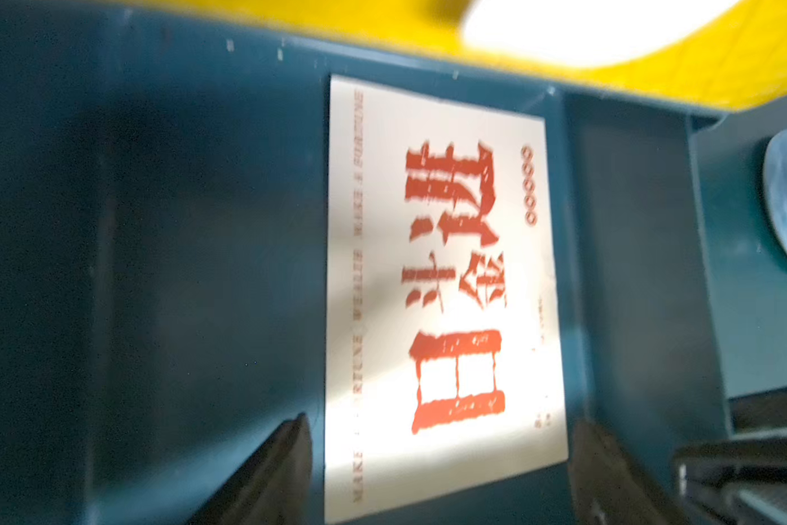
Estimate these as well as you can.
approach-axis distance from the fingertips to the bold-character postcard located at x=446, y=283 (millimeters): 63
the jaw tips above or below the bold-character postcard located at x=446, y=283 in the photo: below
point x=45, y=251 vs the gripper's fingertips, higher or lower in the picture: higher
